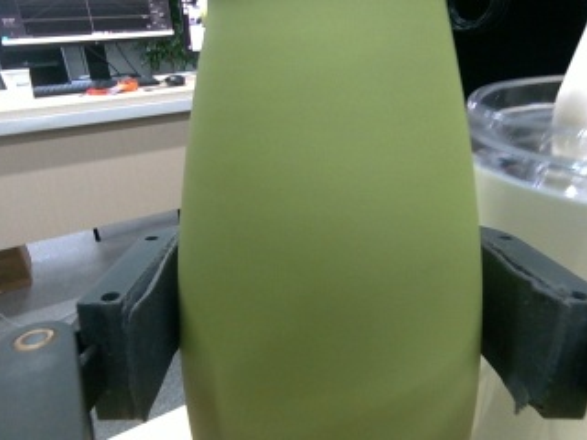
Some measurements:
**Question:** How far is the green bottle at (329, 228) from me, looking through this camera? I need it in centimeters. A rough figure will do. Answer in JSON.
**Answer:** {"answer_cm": 7}

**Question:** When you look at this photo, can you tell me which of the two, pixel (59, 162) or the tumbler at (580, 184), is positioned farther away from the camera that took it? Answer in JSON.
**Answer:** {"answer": "pixel (59, 162)"}

